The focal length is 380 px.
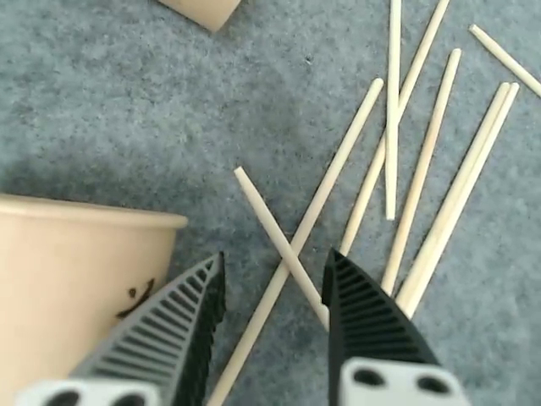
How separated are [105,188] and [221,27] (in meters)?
0.086

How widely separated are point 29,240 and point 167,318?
4.1cm

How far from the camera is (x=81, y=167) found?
148 millimetres

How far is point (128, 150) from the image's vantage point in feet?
0.501

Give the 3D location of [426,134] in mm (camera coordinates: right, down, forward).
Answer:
(77, -34, 193)

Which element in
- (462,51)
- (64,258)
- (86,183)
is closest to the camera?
(64,258)

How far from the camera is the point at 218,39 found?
0.553ft

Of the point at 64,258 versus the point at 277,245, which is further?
the point at 277,245

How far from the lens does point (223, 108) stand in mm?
166

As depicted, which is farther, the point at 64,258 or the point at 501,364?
the point at 501,364

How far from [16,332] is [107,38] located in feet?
0.370

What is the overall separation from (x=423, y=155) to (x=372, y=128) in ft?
0.093

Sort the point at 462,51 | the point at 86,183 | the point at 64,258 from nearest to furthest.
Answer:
the point at 64,258 → the point at 86,183 → the point at 462,51

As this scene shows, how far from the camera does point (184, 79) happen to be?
6.33 inches

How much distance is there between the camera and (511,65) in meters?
0.208

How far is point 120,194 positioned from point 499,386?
188 millimetres

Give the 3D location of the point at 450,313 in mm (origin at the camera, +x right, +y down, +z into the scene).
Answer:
(83, 51, 180)

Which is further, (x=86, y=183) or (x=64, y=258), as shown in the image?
(x=86, y=183)

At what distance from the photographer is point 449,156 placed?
0.193m

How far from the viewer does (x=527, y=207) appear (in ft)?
0.640

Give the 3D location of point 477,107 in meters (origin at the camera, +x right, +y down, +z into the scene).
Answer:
(0.107, -0.049, 0.201)

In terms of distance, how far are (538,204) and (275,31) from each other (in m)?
0.155

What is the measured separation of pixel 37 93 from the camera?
14.5 cm
